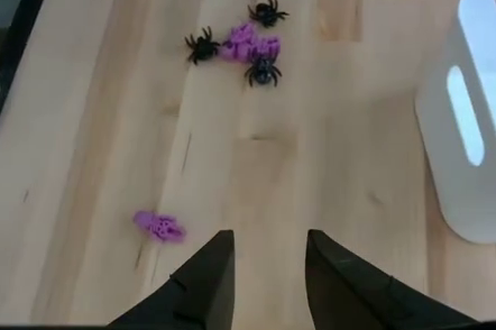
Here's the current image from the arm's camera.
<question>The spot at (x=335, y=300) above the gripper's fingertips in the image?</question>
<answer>no</answer>
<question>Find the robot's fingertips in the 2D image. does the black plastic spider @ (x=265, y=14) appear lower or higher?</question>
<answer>higher</answer>
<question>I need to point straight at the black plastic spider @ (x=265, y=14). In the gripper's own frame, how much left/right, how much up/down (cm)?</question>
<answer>right by 1 centimetre and up by 9 centimetres</answer>
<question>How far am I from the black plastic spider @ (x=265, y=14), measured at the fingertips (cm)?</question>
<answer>24 centimetres</answer>
